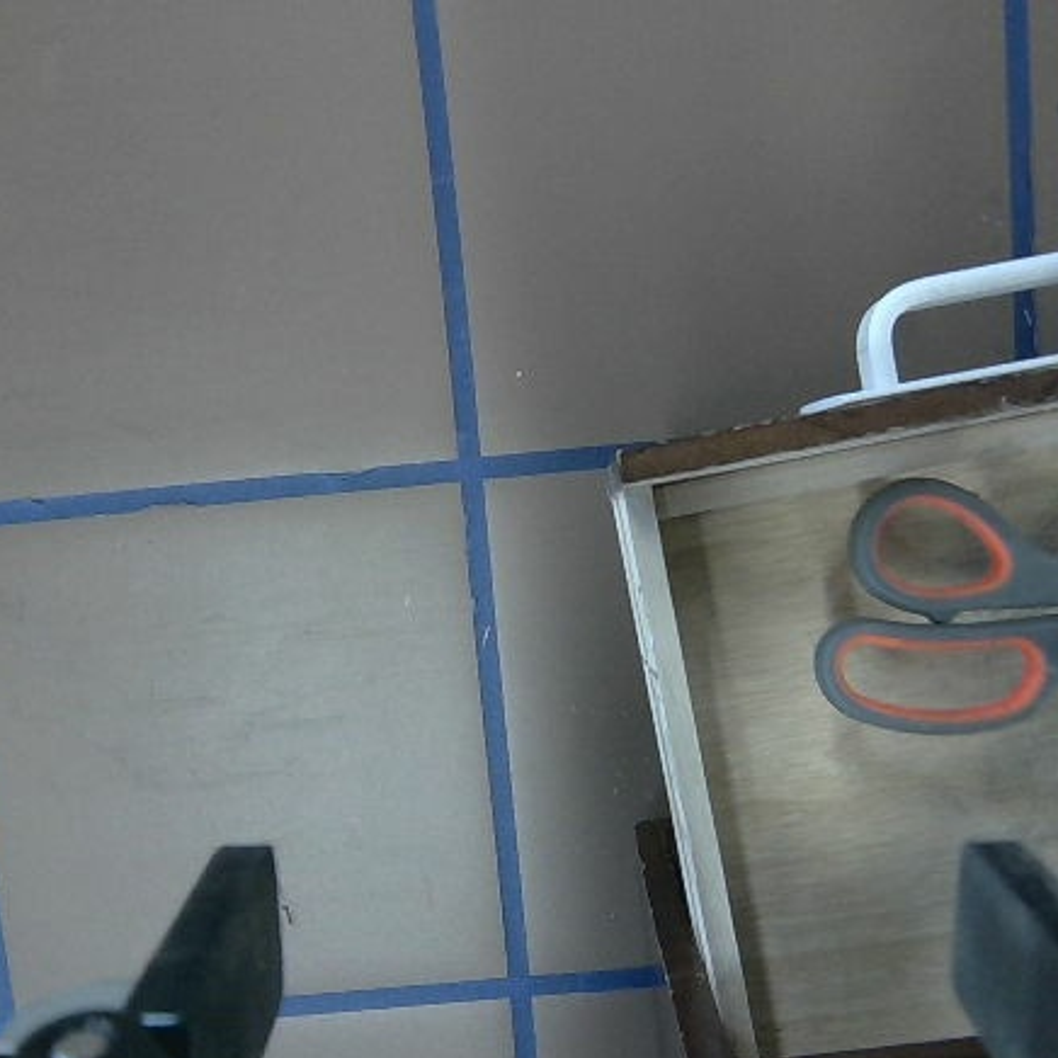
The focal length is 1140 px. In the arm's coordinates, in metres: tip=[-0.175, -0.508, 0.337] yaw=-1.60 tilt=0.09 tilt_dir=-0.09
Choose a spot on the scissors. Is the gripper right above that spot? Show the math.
Scissors: at (1010, 661)
Where the gripper would land: (576, 576)
Gap right in the picture ≈ 0.141 m
Gap up in the picture ≈ -0.015 m
Picture right, in the arm's axes = (cos(yaw), sin(yaw)) = (cos(-1.60), sin(-1.60)) = (-0.029, -1.000)
Picture up, in the arm's axes = (-sin(yaw), cos(yaw)) = (1.000, -0.029)
Move = gap right * picture right + gap up * picture up = 0.141 * (-0.029, -1.000) + (-0.015) * (1.000, -0.029) = (-0.019, -0.141) m
New position = tip + move = (-0.175, -0.508) + (-0.019, -0.141) = (-0.194, -0.649) m
Distance to move = sqrt((-0.019)^2 + (-0.141)^2) = 0.142 m
Lined up (within 0.02 m)? 0.142 >= 0.02, so no
